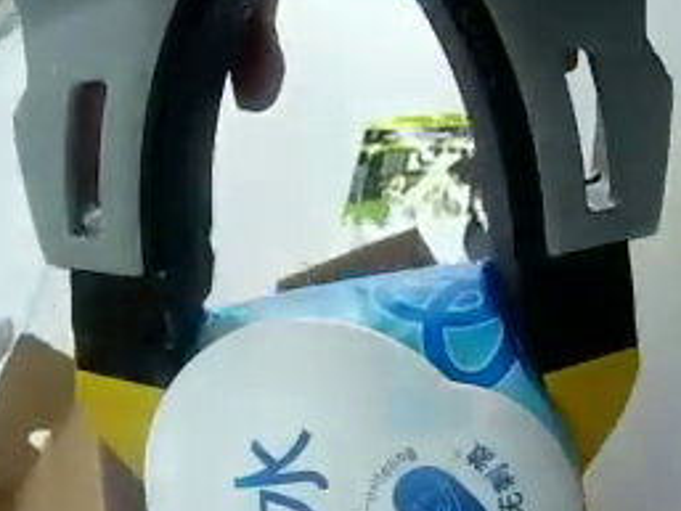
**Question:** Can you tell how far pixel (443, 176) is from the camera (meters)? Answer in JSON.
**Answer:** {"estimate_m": 0.357}

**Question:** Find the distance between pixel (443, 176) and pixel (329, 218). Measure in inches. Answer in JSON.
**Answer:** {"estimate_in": 3.1}

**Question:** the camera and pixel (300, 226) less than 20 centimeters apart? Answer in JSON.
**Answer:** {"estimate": false}

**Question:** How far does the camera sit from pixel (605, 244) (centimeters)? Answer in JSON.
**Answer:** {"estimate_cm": 8.8}

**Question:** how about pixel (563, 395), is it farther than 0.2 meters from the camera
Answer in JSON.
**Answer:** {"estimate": false}

